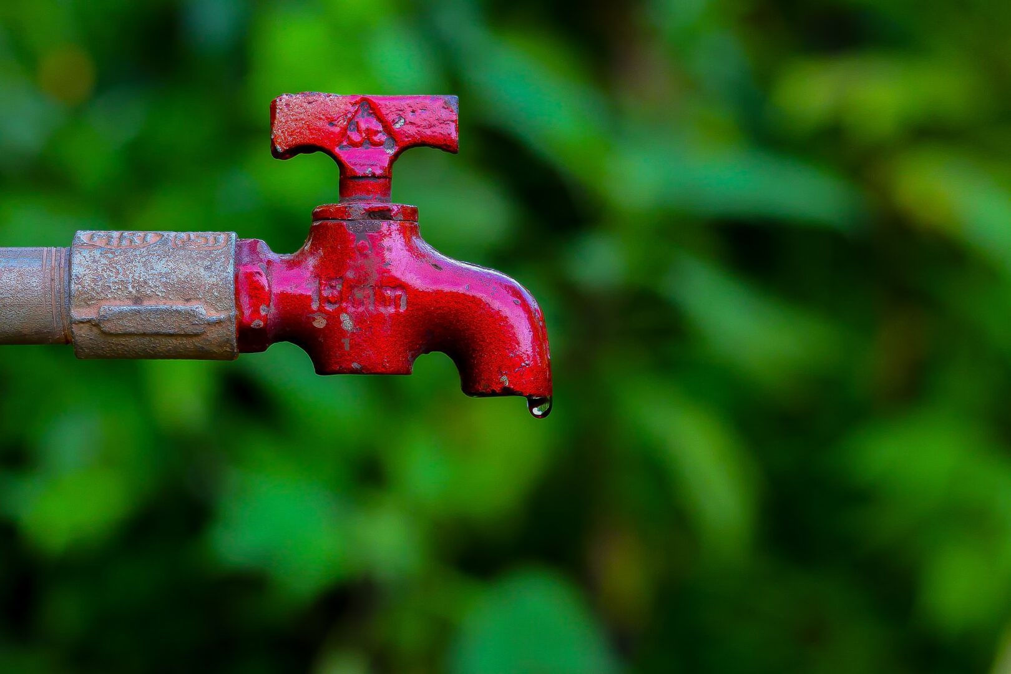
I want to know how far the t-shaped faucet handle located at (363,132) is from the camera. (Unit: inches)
15.2 inches

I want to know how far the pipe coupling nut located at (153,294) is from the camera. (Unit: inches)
14.7 inches

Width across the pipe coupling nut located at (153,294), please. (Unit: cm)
2.8 centimeters

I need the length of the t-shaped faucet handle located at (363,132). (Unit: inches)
1.7 inches

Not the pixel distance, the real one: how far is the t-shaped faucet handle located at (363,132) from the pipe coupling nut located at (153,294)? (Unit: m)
0.061 meters

